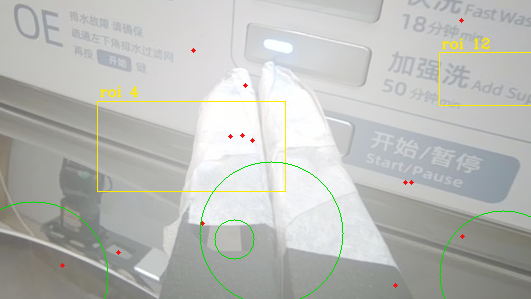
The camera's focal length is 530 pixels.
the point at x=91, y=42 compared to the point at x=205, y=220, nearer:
The point at x=205, y=220.
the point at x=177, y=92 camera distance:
0.156 m.
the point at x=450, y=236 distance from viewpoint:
0.154 m.
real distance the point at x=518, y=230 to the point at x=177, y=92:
0.099 m.
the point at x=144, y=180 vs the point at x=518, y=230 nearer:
The point at x=518, y=230.
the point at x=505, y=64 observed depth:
0.124 m.
